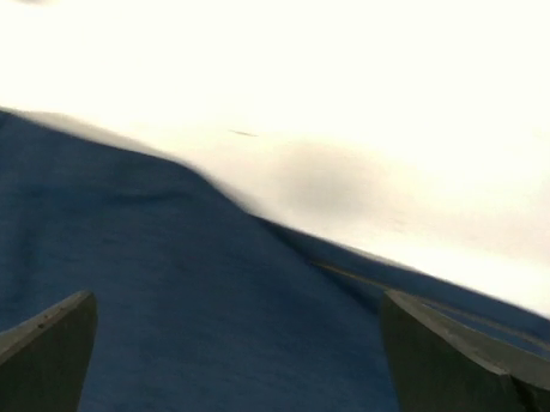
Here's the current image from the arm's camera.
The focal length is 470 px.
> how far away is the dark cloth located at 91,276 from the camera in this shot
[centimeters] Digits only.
27.4
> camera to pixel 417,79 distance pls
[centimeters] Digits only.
24.9
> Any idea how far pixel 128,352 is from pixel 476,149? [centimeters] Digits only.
23.0
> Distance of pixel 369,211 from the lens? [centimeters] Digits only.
26.1
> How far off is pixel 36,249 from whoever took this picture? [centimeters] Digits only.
27.4
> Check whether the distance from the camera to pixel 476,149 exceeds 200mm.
yes
